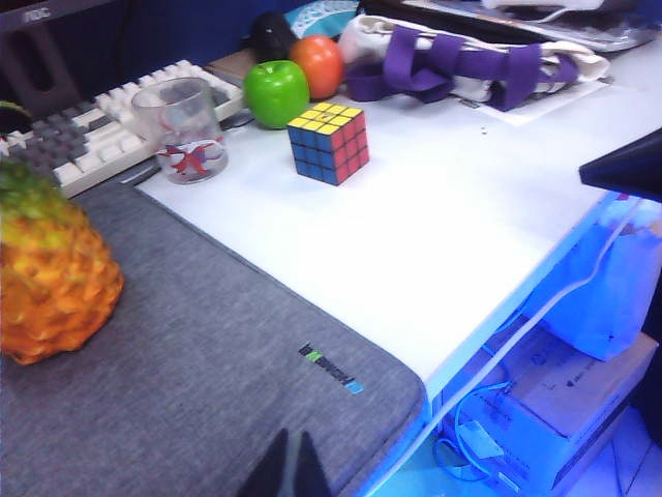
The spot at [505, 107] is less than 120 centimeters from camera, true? Yep.
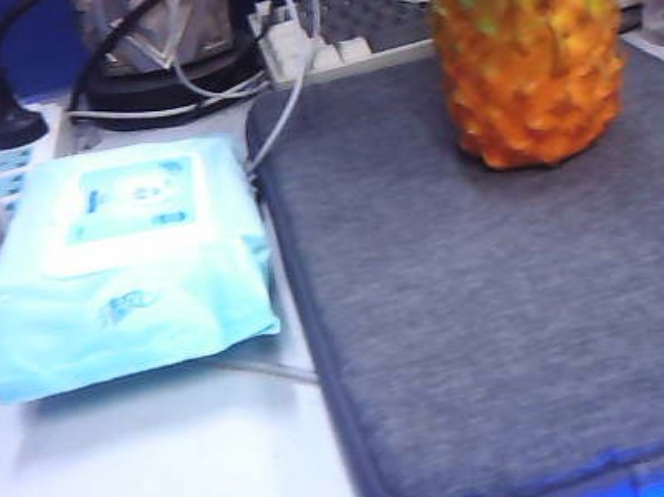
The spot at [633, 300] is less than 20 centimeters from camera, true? Nope.
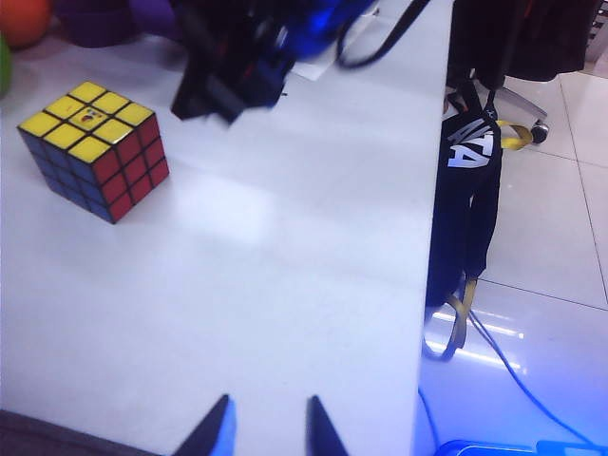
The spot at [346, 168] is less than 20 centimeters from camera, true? Nope.
